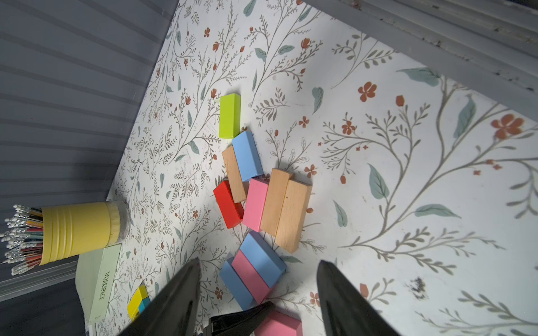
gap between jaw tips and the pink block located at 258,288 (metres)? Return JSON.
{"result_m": 0.175}

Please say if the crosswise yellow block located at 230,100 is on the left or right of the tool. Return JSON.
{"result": "left"}

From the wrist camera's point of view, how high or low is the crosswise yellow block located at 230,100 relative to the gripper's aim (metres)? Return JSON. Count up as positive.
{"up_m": 0.043}

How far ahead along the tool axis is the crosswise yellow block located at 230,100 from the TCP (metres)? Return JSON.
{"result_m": 0.222}

